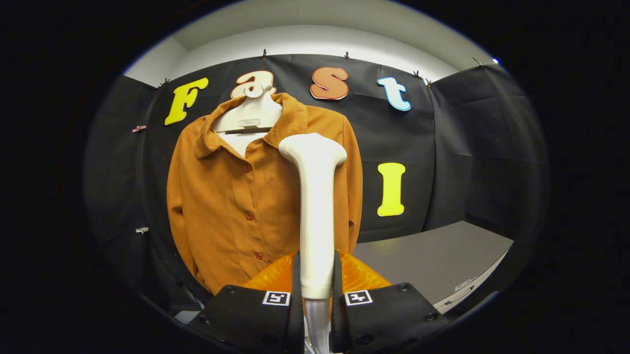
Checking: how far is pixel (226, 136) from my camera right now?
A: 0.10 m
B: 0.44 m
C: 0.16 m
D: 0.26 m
D
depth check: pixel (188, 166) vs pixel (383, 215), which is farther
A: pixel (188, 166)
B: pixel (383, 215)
B
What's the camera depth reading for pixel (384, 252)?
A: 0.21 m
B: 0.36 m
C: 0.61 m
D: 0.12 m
B
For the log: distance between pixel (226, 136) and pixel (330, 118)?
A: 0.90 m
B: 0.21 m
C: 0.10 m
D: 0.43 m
B
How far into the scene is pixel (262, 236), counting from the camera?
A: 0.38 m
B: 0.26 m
B
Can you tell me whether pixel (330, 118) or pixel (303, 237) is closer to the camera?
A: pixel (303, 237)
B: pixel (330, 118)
A
